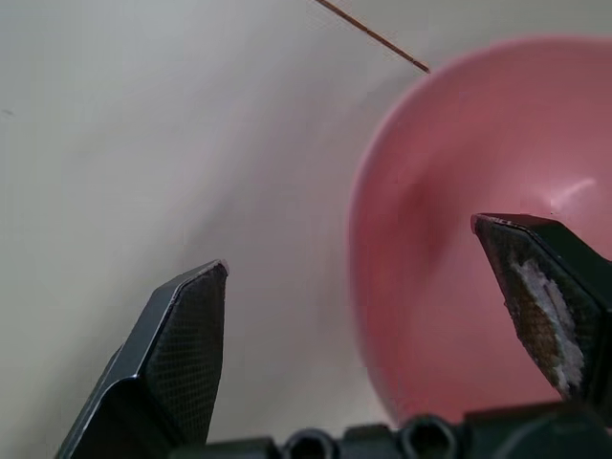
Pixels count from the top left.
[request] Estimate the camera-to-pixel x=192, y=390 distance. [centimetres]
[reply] 7.3 centimeters or so.
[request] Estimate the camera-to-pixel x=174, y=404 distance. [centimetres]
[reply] 6.7 centimeters or so.
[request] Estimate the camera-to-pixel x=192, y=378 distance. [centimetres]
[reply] 7.4 centimeters or so.
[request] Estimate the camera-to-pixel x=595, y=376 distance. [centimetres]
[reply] 6.2 centimeters or so.
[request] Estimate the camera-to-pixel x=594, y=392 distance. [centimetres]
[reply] 6.2 centimeters or so.
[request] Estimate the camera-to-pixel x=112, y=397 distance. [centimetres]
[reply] 5.9 centimeters or so.
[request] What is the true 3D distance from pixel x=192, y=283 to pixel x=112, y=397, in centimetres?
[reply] About 2.8 centimeters apart.
